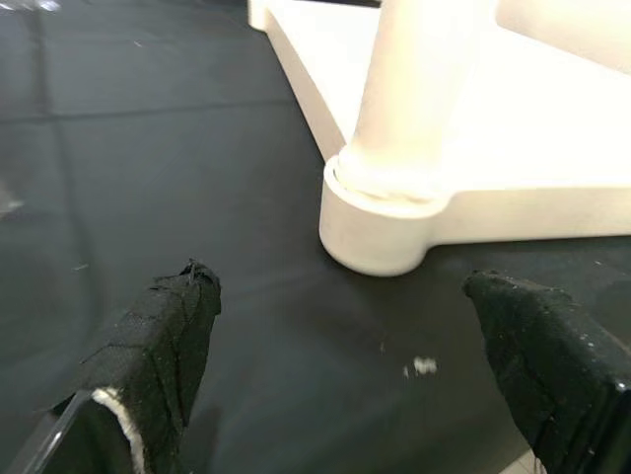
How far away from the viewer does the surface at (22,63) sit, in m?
0.340 metres

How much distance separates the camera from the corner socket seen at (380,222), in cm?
16.8 centimetres

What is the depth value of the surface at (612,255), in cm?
22.6 centimetres

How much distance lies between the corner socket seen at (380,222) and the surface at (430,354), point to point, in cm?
5.8 centimetres

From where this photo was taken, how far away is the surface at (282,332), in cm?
16.2 centimetres

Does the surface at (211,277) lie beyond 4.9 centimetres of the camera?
yep

